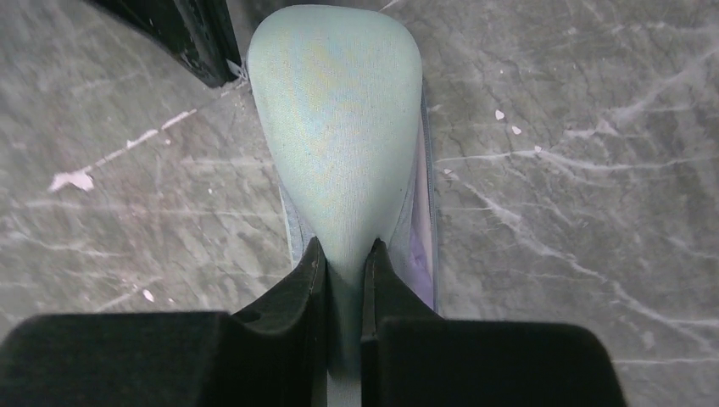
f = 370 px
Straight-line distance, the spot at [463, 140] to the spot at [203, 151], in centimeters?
14.0 cm
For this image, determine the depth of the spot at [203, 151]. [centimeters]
20.4 cm
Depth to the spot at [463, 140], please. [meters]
0.179 m
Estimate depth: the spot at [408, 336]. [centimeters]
3.3 cm
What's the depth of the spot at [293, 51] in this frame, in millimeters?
128 mm
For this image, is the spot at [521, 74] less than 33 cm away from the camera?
yep
